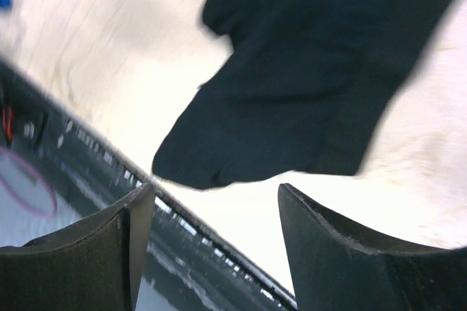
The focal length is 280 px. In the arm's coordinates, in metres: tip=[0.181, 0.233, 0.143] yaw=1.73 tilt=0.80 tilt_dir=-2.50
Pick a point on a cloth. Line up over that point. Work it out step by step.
Cloth: at (281, 116)
Going straight down, the gripper lands at: (277, 151)
Offset right in the image ≈ 0.004 m
Offset up in the image ≈ 0.033 m
Image right, in the arm's axes = (cos(yaw), sin(yaw)) = (cos(1.73), sin(1.73)) = (-0.159, 0.987)
Image up, in the arm's axes = (-sin(yaw), cos(yaw)) = (-0.987, -0.159)
Move = offset right * image right + offset up * image up = 0.004 * (-0.159, 0.987) + 0.033 * (-0.987, -0.159) = (-0.033, -0.001) m
New position = tip + move = (0.181, 0.233) + (-0.033, -0.001) = (0.148, 0.232) m
Distance to move = sqrt((-0.033)^2 + (-0.001)^2) = 0.033 m
Lined up before the move (within 0.02 m)? 0.033 >= 0.02, so no
